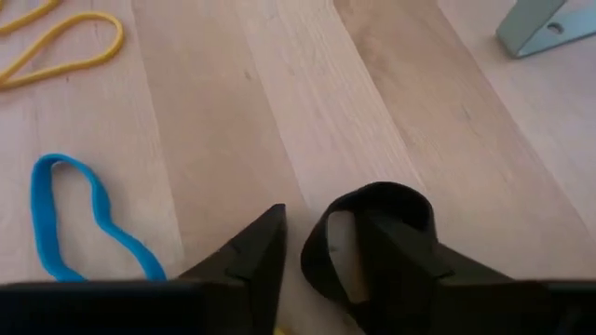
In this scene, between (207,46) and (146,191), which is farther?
(207,46)

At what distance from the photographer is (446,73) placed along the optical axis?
0.426 feet

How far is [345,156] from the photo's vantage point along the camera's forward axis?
0.118m

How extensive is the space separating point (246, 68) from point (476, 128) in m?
0.099

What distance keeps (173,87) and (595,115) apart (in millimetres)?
175

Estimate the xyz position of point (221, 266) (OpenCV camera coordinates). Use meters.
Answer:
(-0.016, 0.021, 0.063)

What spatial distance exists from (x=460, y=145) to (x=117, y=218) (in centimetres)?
13.4

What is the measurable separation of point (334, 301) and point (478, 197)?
0.214 ft

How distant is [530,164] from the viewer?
0.380 ft

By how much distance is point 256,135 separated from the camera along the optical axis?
0.122 m

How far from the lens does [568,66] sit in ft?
0.427

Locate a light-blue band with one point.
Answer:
(79, 219)

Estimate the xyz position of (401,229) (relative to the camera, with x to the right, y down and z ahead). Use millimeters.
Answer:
(29, 17, 82)

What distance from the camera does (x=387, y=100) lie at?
126mm

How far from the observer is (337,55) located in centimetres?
13.4

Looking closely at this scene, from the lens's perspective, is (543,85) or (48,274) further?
(543,85)

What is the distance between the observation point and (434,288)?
0.058 metres
